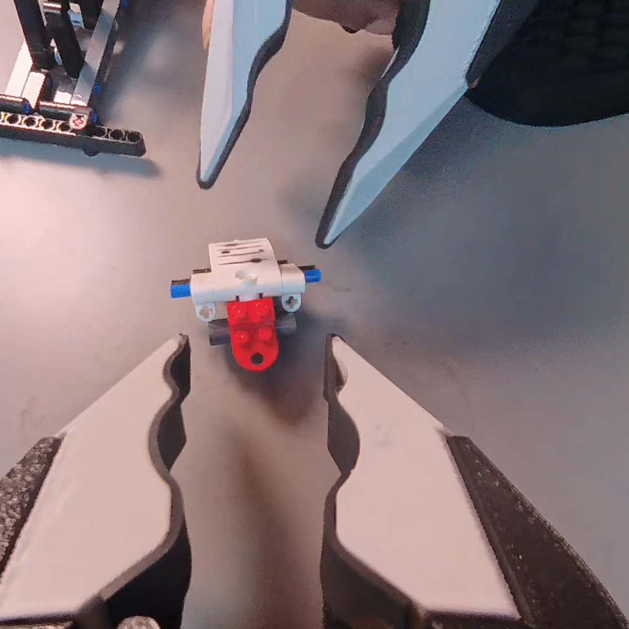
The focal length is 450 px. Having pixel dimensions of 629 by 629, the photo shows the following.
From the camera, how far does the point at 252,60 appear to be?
0.482ft

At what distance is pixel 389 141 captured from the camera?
158mm

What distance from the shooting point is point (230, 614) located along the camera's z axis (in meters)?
0.13

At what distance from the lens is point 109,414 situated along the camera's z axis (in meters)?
0.09

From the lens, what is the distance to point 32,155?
0.21 metres

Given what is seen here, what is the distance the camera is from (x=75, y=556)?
60 mm

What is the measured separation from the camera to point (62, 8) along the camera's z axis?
0.21 m

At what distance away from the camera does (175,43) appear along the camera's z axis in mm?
265

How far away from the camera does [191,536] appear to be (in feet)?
0.45
